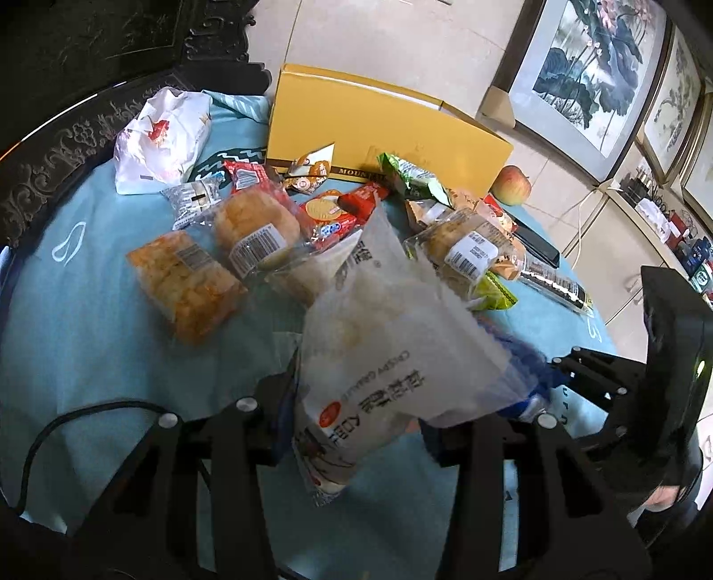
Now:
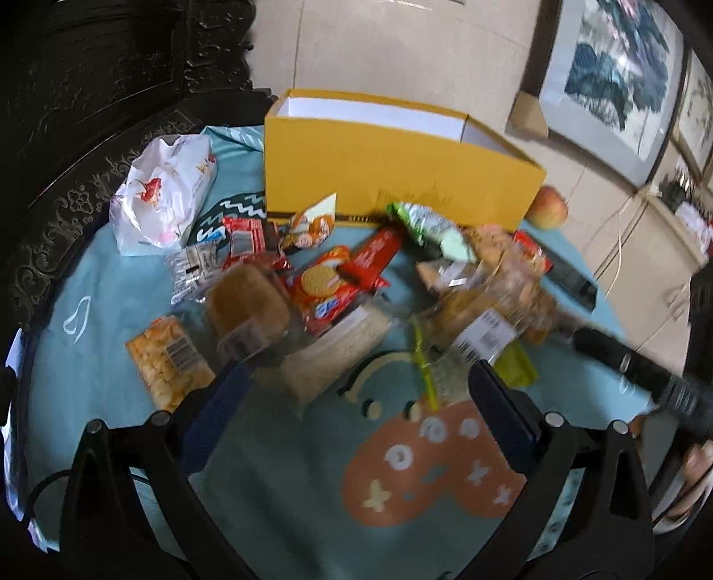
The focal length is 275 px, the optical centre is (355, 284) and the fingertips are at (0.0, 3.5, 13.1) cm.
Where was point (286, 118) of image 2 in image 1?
[297, 75]
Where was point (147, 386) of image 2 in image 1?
[153, 287]
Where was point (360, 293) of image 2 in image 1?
[358, 222]
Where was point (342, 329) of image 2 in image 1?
[348, 243]
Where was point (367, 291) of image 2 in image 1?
[364, 220]
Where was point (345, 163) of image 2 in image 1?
[343, 120]
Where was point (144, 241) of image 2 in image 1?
[147, 175]
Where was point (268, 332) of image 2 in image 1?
[286, 236]
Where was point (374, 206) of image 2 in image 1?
[365, 160]
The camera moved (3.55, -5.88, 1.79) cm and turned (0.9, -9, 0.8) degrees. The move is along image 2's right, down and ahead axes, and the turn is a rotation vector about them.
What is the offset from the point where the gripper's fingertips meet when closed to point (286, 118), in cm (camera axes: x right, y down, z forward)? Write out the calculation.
Match in image 1: (297, 75)
Lens distortion: too large to triangulate
Estimated depth ≈ 20.1 cm
Right of the camera ≈ -6.0 cm
Down from the camera ≈ -14.4 cm
Offset = (right, down, depth) - fingertips = (-6.0, -14.4, 20.1) - (0.0, 3.5, 13.1) = (-6.0, -17.9, 7.0) cm
If I closed now, would that point be between the fingertips? no
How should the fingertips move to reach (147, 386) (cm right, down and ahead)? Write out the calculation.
Match in image 1: (153, 287)
Lens distortion: too large to triangulate
Estimated depth ≈ 12.9 cm
Right of the camera ≈ -13.3 cm
Down from the camera ≈ 6.5 cm
Offset = (right, down, depth) - fingertips = (-13.3, 6.5, 12.9) - (0.0, 3.5, 13.1) = (-13.3, 3.0, -0.2) cm
If I closed now, would that point be between the fingertips? no
